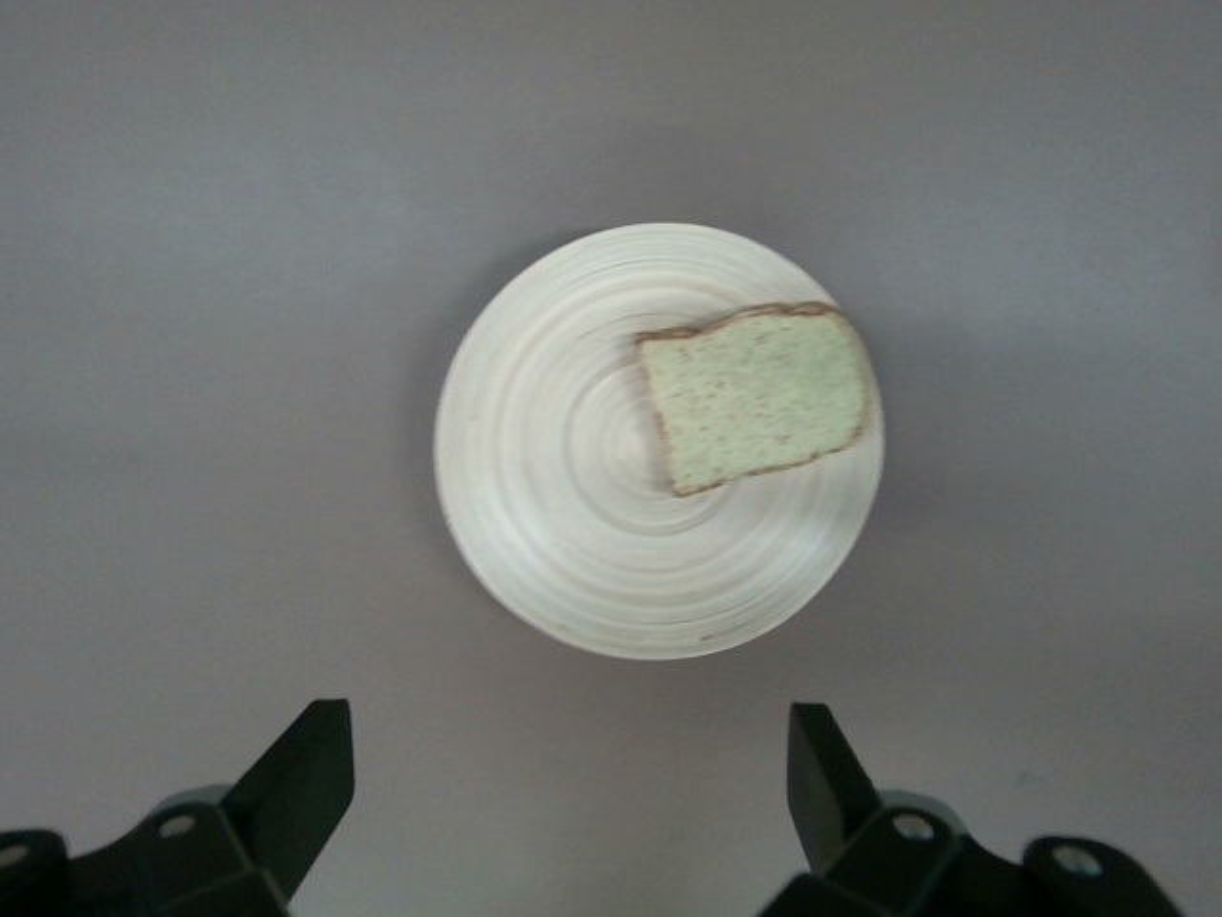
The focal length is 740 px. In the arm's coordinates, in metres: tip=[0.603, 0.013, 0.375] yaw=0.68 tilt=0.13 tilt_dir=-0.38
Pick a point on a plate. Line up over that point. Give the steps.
Plate: pixel (573, 516)
Going straight down, the gripper lands at: (568, 449)
Offset right in the image ~ 0.002 m
Offset up in the image ~ -0.050 m
Image right, in the arm's axes = (cos(yaw), sin(yaw)) = (cos(0.68), sin(0.68)) = (0.778, 0.629)
Image up, in the arm's axes = (-sin(yaw), cos(yaw)) = (-0.629, 0.778)
Move = offset right * image right + offset up * image up = 0.002 * (0.778, 0.629) + (-0.050) * (-0.629, 0.778) = (0.033, -0.038) m
New position = tip + move = (0.603, 0.013) + (0.033, -0.038) = (0.636, -0.025) m
Distance to move = sqrt(0.033**2 + (-0.038)**2) = 0.050 m
Lined up to begin with (within 0.02 m)? 0.050 >= 0.02, so no
